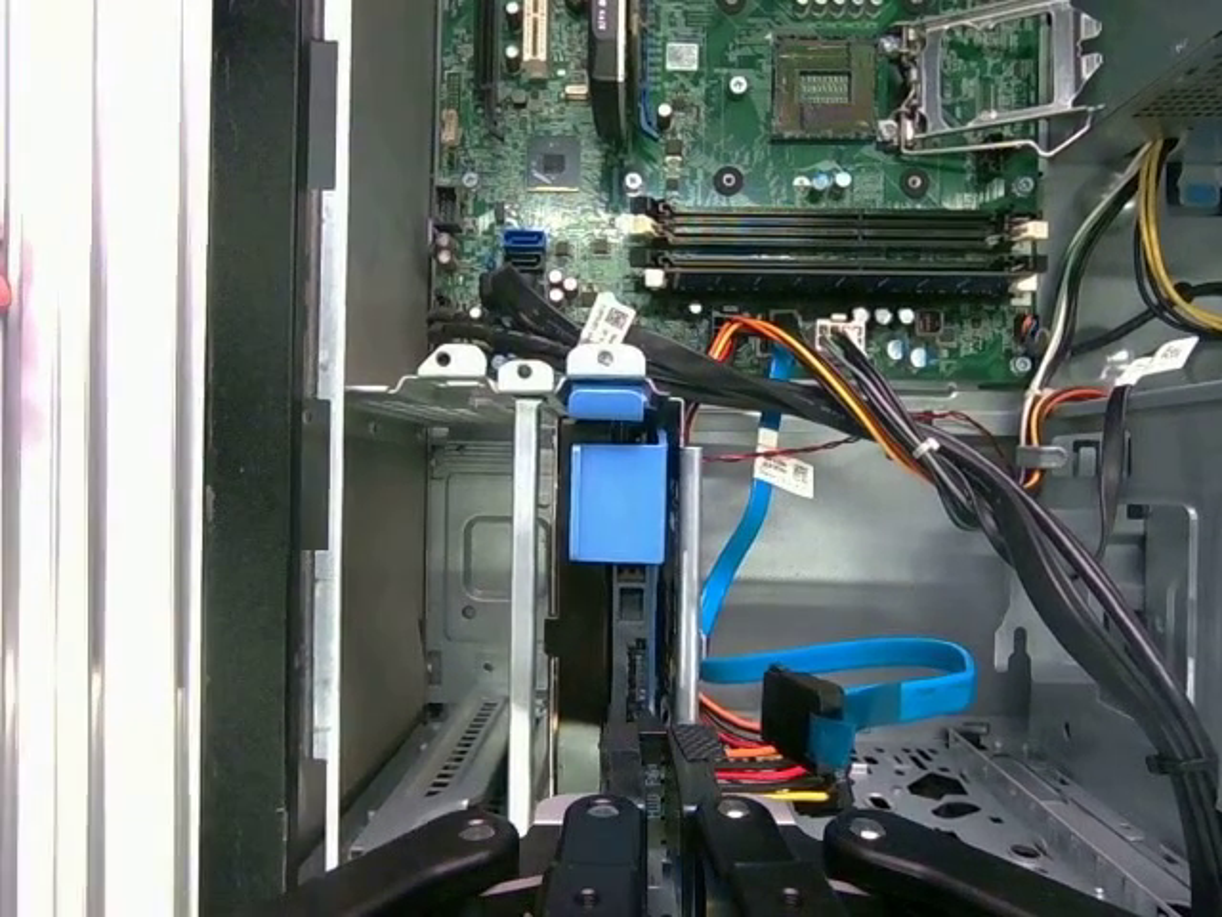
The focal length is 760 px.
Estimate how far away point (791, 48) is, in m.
0.308
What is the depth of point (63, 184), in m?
0.339
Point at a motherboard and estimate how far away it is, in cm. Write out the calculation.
Pixel: (701, 161)
Edges: (437, 177), (1040, 194)
Span in pixels = √((1040 − 437)² + (194 − 177)²) = 603 px
True span ≈ 24.6 cm
Depth = focal length × true span / span in pixels = 760 × 24.6 / 603 = 31.0 cm
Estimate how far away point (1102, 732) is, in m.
0.266
